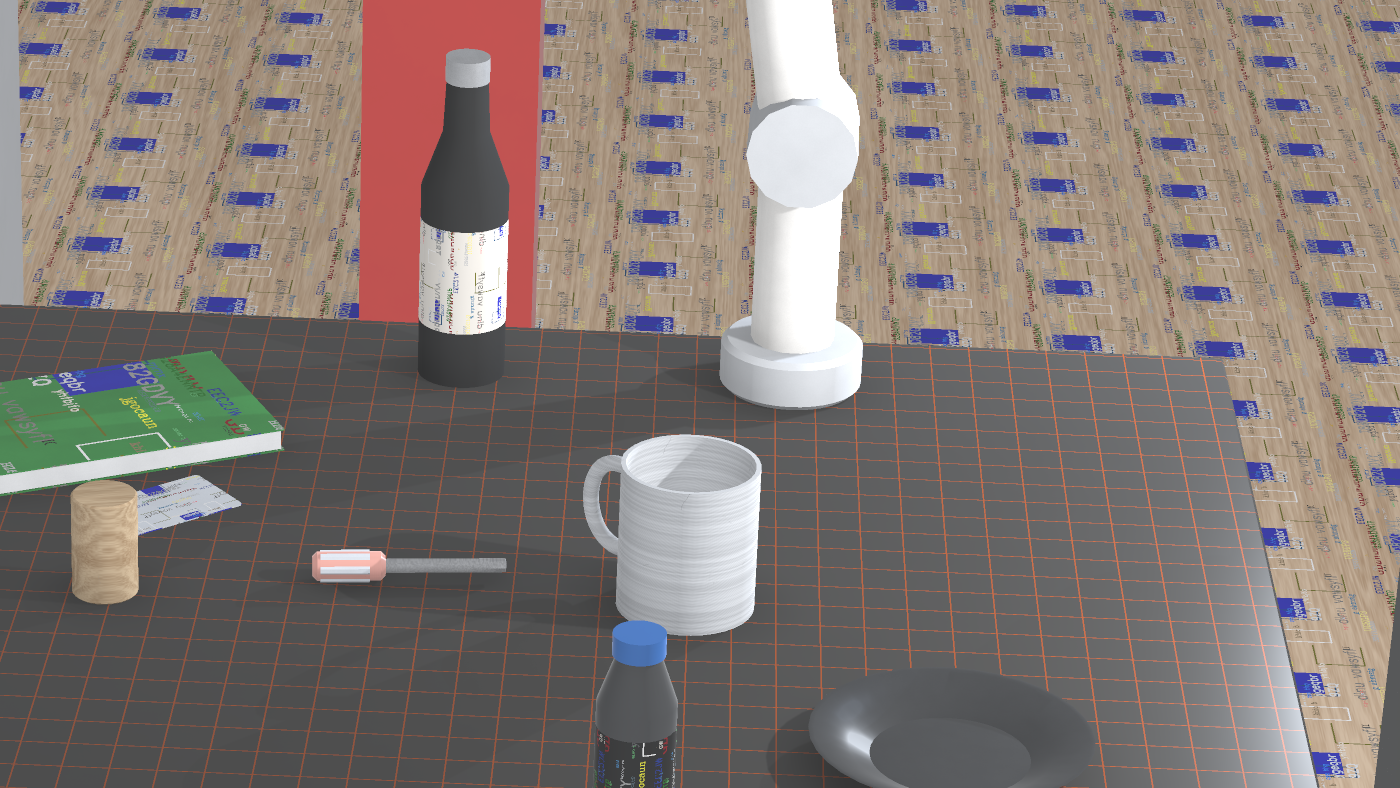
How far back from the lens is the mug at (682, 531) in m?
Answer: Around 2.78 m.
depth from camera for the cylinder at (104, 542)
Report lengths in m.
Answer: Around 2.80 m.
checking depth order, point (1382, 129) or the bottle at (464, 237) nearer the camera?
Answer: Should be the bottle at (464, 237).
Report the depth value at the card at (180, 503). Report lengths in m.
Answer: Roughly 2.95 m from the viewpoint.
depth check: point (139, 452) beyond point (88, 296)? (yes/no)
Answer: no
